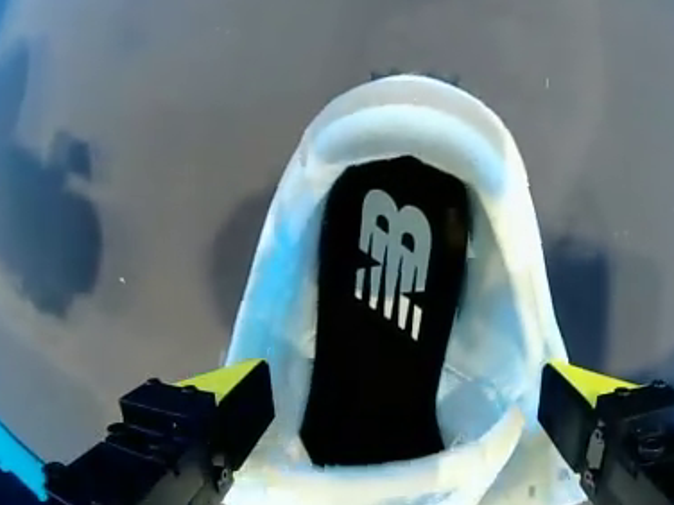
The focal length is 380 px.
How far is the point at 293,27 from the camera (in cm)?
19.0

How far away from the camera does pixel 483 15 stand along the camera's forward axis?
0.566 ft

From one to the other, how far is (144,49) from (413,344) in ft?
0.804

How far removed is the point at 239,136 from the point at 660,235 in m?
0.256

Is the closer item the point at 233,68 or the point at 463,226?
the point at 463,226

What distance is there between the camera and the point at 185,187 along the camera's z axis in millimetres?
207

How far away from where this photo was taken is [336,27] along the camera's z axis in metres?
0.186

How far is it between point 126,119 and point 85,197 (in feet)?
0.204

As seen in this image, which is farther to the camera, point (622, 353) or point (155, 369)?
point (155, 369)

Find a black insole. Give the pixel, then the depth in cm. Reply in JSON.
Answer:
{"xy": [384, 305], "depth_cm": 15.2}

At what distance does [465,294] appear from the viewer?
0.468 ft

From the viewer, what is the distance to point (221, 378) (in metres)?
0.093

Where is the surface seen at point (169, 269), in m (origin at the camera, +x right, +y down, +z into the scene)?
(-0.102, 0.012, 0.213)

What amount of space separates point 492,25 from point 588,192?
11.0 cm

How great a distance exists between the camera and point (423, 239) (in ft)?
0.476

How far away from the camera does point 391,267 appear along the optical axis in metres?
0.150

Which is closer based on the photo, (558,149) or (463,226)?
(463,226)

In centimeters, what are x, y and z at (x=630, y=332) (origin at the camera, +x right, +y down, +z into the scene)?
(17.1, 5.3, 17.4)
